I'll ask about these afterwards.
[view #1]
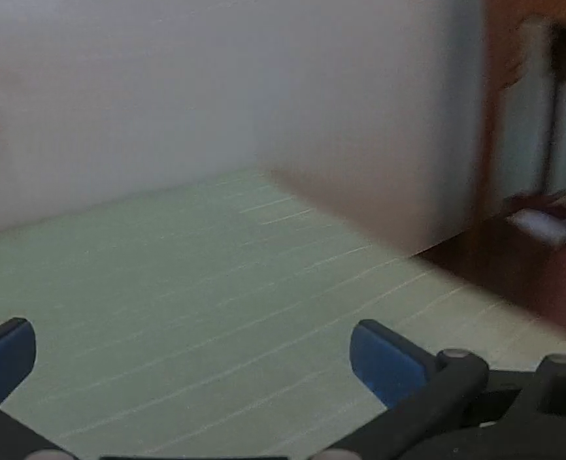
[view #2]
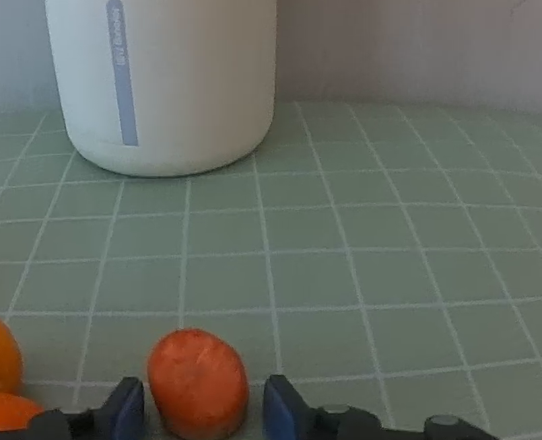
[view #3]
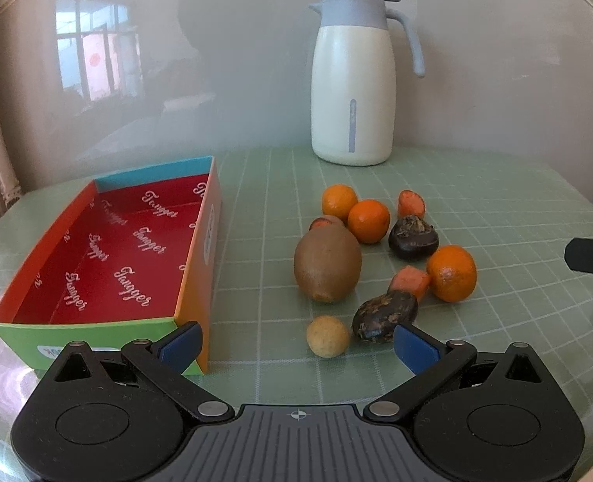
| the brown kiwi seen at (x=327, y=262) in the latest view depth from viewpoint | 19 cm. |
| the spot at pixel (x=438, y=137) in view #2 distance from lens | 32 cm. |
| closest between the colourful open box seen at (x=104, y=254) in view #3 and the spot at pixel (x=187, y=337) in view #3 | The spot at pixel (x=187, y=337) in view #3. |
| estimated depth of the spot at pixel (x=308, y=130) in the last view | 49 cm. |
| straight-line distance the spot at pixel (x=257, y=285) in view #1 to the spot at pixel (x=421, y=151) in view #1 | 55 cm. |
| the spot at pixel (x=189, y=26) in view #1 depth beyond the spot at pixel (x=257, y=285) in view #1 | 14 cm. |
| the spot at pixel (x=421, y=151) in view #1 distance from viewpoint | 82 cm. |
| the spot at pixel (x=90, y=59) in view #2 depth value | 22 cm. |
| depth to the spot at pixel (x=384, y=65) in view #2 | 36 cm. |
